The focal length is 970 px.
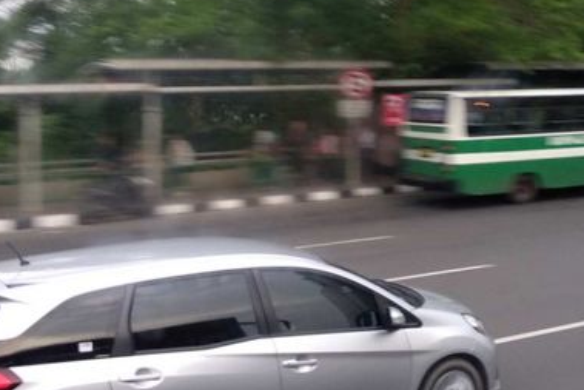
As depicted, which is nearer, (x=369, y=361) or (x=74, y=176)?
(x=369, y=361)

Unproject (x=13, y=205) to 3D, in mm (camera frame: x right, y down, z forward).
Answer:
(-1756, 68, 6298)

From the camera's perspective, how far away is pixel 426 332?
4.57m

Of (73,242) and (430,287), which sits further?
(430,287)

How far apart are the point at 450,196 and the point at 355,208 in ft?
13.0

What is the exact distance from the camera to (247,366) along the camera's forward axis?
158 inches

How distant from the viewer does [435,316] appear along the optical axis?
15.4ft

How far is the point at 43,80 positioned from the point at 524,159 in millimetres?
8973

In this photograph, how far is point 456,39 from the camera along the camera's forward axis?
6.25 m

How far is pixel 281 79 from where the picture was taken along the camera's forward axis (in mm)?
6113

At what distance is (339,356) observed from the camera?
4.27m

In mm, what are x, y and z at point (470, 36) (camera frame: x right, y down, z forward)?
(1165, -1035, 6239)

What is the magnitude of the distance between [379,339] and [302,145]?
272 centimetres

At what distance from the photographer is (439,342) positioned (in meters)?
4.58

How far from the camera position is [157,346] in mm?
3905

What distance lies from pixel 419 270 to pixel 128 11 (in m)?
3.52

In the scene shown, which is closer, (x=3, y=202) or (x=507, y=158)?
(x=3, y=202)

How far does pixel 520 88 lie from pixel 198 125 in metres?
5.71

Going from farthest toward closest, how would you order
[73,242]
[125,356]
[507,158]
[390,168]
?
[507,158] > [390,168] > [73,242] > [125,356]

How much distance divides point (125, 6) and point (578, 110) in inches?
330

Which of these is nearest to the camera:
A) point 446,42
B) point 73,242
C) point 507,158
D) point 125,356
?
point 125,356

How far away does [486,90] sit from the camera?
35.2ft

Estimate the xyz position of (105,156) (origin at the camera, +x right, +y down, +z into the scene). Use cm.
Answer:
(-116, -24, 617)
